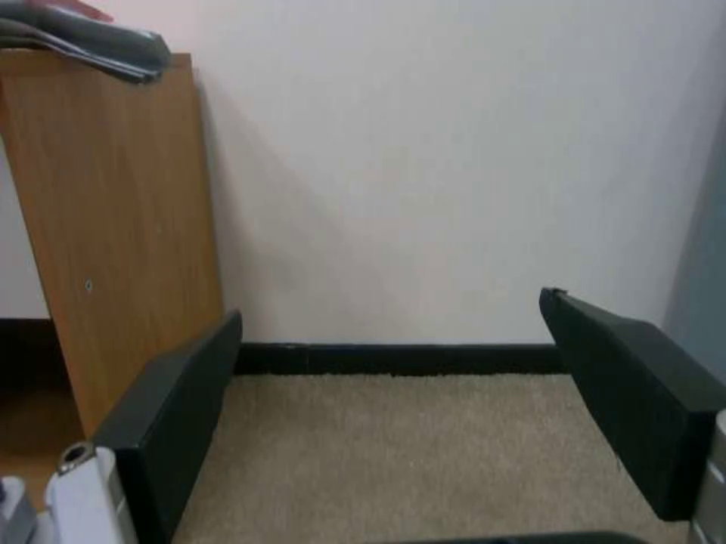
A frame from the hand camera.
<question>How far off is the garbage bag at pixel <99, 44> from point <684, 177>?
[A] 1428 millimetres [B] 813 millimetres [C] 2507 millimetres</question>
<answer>B</answer>
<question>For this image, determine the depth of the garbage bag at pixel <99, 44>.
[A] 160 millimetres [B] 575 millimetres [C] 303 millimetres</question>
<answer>C</answer>
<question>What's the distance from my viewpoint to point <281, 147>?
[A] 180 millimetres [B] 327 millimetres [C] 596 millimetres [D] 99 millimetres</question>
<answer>C</answer>
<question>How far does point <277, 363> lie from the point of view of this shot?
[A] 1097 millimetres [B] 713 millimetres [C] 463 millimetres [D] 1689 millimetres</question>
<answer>B</answer>
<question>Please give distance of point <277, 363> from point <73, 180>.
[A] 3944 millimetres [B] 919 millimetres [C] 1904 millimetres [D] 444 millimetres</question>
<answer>D</answer>
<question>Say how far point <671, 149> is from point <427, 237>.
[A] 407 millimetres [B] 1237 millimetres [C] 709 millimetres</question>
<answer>A</answer>
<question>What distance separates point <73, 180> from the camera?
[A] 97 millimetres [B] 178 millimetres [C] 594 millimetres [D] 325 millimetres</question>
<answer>D</answer>
